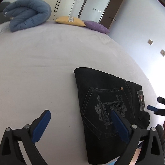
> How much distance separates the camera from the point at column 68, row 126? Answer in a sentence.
In camera coordinates, the point at column 68, row 126 has a depth of 0.141 meters.
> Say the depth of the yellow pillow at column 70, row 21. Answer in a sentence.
In camera coordinates, the yellow pillow at column 70, row 21 has a depth of 0.743 meters.
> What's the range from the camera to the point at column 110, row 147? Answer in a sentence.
The point at column 110, row 147 is at a depth of 0.118 meters.
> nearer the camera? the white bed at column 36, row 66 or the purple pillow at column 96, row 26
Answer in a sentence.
In the comparison between the white bed at column 36, row 66 and the purple pillow at column 96, row 26, the closer to the camera is the white bed.
